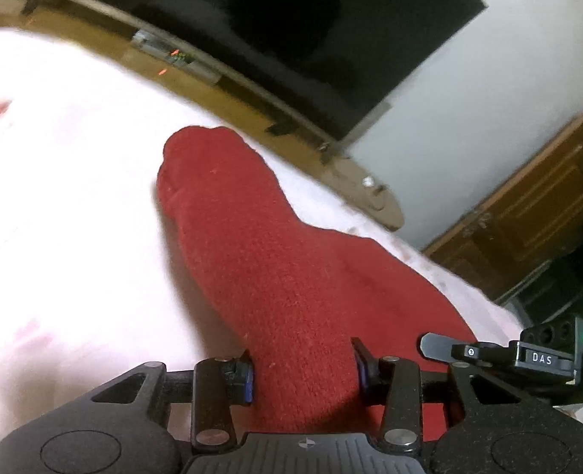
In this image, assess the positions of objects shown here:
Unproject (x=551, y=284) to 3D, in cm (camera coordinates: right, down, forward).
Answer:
(272.7, 42.1, 255.2)

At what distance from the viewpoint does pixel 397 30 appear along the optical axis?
27.53 inches

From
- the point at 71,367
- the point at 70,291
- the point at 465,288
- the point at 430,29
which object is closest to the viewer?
the point at 71,367

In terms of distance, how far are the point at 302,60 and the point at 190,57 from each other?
28.5 centimetres

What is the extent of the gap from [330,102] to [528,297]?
10.716 ft

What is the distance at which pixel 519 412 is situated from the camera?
0.06 metres

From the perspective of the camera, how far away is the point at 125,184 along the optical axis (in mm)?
206

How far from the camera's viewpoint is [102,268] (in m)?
0.15

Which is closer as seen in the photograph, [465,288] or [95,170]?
[95,170]

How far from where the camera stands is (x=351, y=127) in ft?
2.97

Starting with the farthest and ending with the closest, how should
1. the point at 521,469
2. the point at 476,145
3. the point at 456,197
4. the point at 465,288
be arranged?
1. the point at 456,197
2. the point at 476,145
3. the point at 465,288
4. the point at 521,469

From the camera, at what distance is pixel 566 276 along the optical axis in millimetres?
2416

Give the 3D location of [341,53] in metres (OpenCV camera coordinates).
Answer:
(0.123, -0.485, 0.742)

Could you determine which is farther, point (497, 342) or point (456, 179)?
point (456, 179)

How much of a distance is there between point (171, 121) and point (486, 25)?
1.28 meters

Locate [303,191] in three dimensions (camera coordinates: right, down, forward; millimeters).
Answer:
(16, -63, 441)

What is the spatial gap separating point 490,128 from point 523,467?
1.59 metres

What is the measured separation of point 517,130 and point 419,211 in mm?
689

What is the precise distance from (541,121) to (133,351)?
6.049 feet

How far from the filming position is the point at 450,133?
1.24 metres

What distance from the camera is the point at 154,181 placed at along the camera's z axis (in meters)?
0.23

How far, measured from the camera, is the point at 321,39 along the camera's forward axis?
710 mm

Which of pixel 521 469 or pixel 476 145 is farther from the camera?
pixel 476 145
